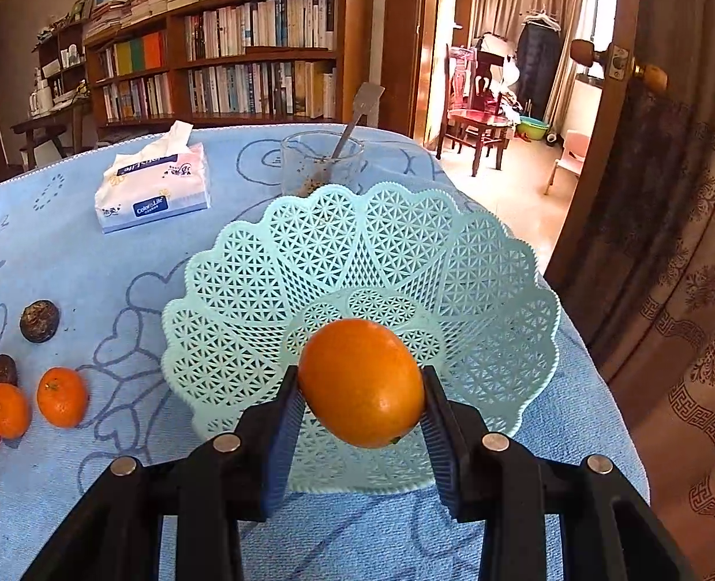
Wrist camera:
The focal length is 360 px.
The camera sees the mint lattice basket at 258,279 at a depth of 9 inches.
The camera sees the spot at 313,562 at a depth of 5 inches.
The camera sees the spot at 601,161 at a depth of 18 inches.
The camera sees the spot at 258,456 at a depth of 3 inches.
